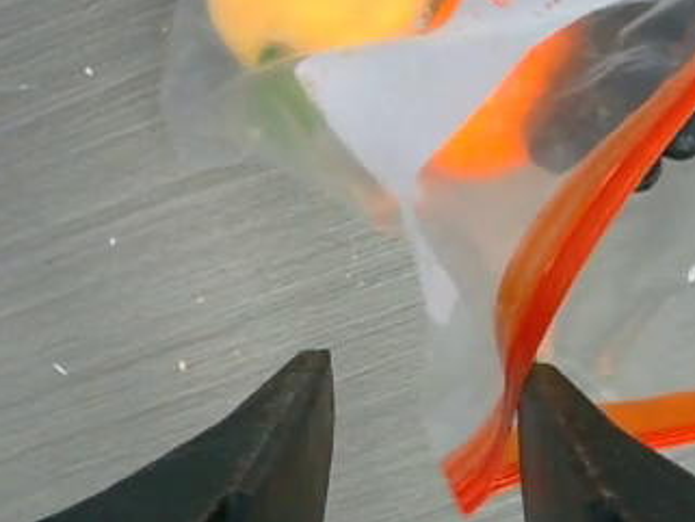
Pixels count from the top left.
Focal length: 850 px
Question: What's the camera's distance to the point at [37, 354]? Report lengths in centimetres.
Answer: 40.3 centimeters.

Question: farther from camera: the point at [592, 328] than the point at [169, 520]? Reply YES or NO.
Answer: YES.

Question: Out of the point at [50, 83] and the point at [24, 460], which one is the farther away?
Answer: The point at [24, 460].

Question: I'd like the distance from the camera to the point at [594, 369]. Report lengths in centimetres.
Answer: 38.9 centimeters.

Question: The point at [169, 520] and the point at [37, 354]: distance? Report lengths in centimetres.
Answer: 34.8 centimeters.

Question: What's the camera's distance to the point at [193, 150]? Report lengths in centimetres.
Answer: 36.8 centimeters.

